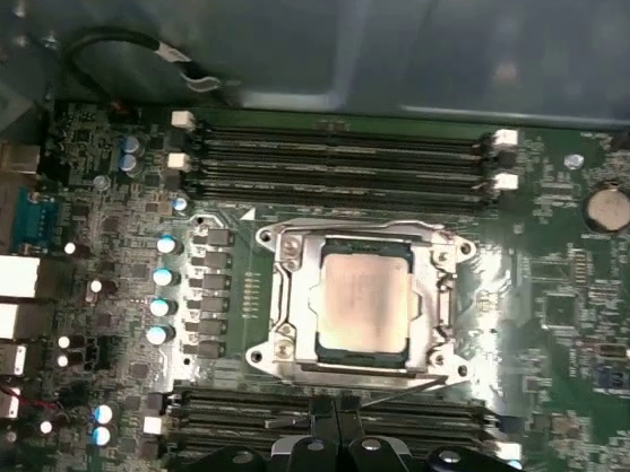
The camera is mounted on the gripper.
Given the spot at pixel (333,456) and the spot at pixel (309,309), the farther one from the lens is the spot at pixel (309,309).
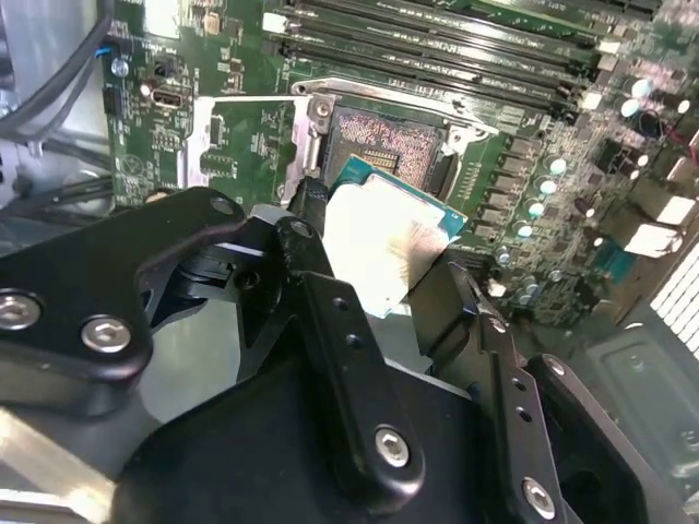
Given the spot at pixel (600,250) and the spot at pixel (533,454), the farther one from the lens is the spot at pixel (600,250).
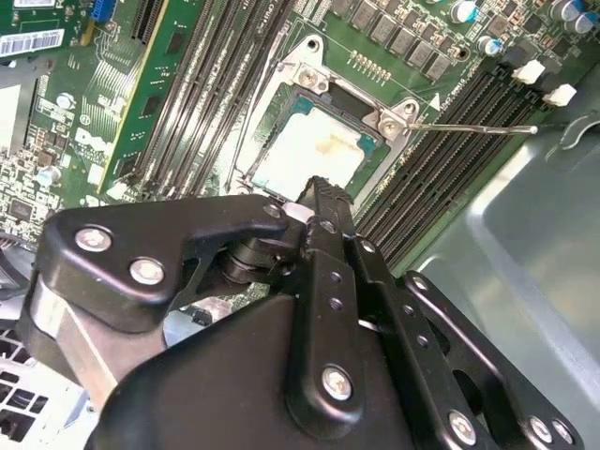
Given the spot at pixel (446,248) and the spot at pixel (564,406), the farther one from the lens is the spot at pixel (446,248).
